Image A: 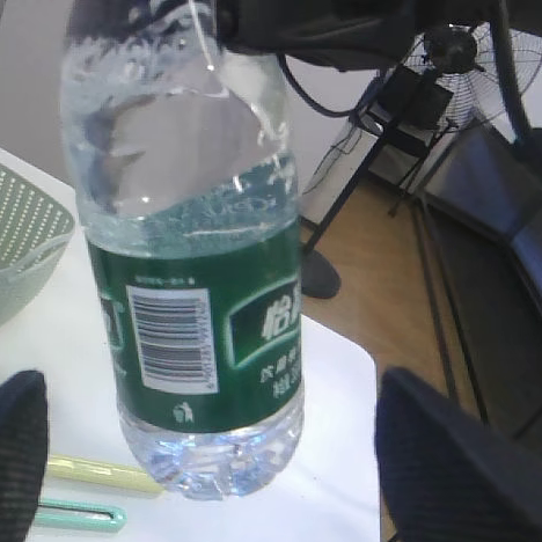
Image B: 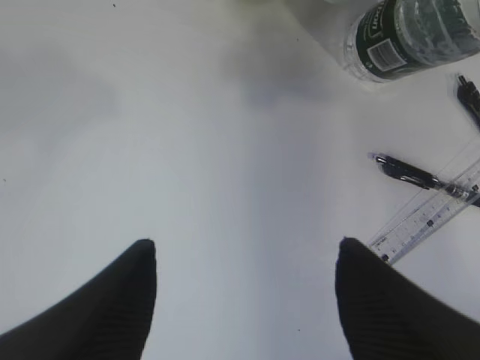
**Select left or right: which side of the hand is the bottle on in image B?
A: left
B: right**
B

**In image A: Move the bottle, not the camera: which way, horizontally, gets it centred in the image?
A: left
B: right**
B

